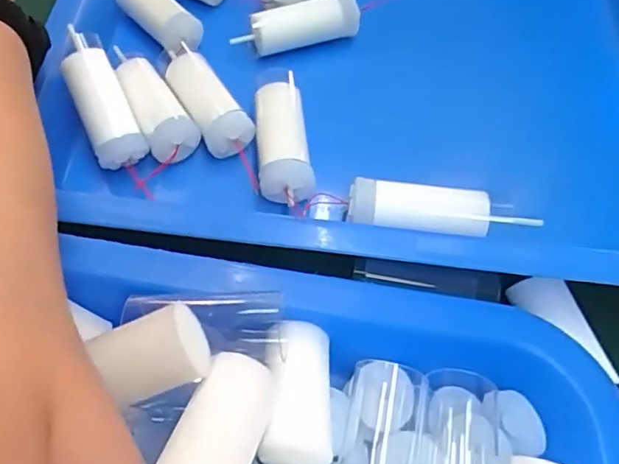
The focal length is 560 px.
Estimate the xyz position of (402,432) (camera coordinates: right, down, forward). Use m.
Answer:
(0.026, 0.061, 0.186)

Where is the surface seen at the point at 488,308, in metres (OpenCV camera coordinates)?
(0.056, 0.024, 0.198)

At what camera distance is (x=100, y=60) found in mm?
218

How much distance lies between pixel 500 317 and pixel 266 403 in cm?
8.5

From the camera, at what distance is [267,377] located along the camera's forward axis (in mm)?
159

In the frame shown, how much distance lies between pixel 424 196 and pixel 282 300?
0.229 ft

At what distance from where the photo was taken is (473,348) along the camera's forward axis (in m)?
0.19

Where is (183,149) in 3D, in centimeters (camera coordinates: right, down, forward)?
(-5.3, -3.4, 22.6)

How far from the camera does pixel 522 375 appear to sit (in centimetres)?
19.6

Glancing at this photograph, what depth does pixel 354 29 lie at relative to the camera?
26.6 cm

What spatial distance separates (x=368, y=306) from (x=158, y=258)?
71 mm

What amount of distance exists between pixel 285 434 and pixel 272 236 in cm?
6.3

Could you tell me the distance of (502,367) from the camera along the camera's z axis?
0.20 meters

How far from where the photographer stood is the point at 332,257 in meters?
0.20

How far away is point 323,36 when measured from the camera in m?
0.27

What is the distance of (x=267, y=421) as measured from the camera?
6.15 inches
